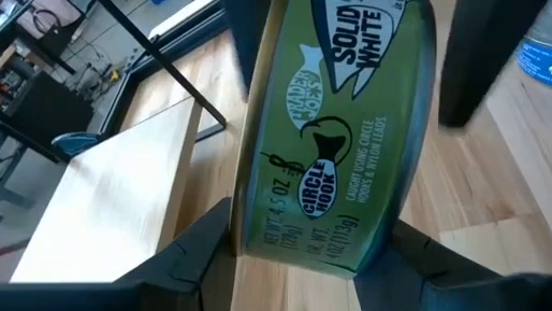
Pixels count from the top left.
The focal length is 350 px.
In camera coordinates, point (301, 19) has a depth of 0.068 m.
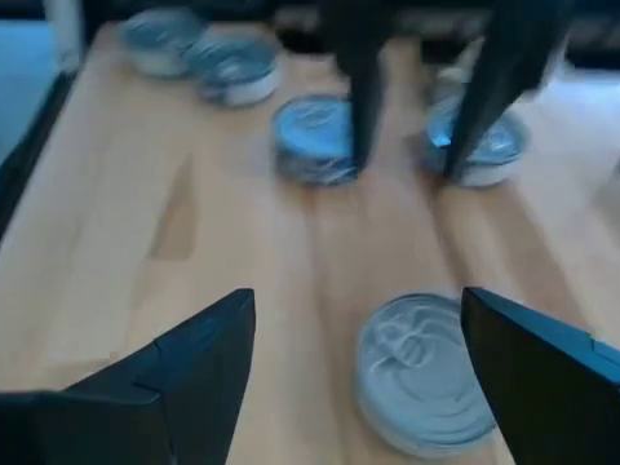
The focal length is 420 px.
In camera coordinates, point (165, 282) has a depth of 0.284 m.
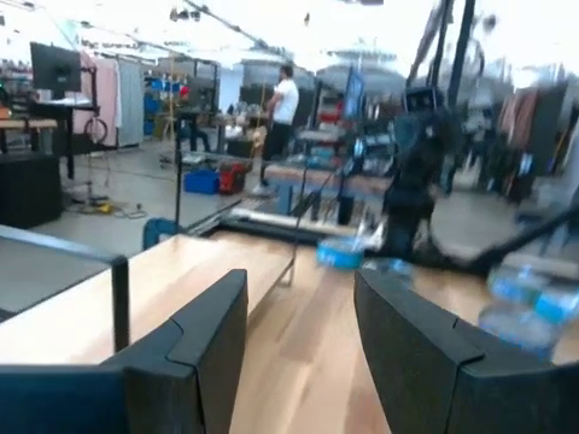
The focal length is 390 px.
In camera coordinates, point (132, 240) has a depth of 3.082 m.
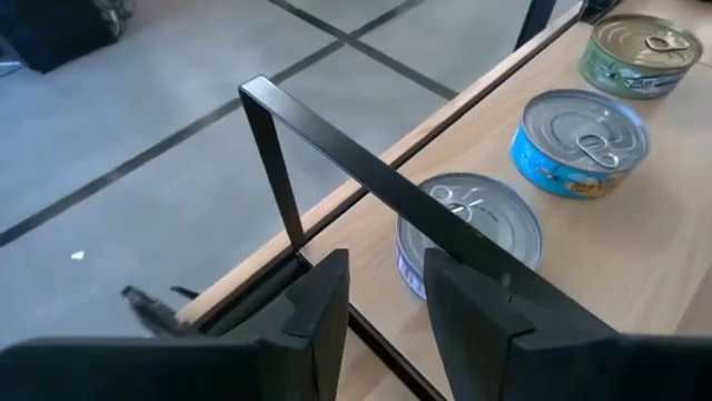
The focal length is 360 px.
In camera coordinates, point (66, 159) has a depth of 1.588 m.
